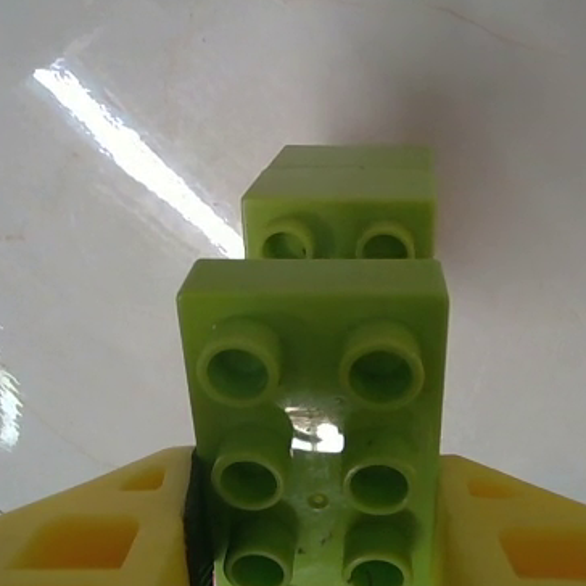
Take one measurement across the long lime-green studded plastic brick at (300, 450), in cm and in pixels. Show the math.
Physical size ~ 3.1 cm
Edge pixels: (198, 450), (437, 450)
Size in the image = 437 - 198 = 239 px
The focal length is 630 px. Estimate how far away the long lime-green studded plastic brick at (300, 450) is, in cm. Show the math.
Distance from the camera = focal length * physical size / size in the image = 630 * 3.1 / 239 = 8.2 cm
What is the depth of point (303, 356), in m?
0.077
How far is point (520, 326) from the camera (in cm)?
18.9
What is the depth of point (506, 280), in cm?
18.4
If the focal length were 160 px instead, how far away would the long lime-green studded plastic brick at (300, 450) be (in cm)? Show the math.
Distance from the camera = focal length * physical size / size in the image = 160 * 3.1 / 239 = 2.1 cm
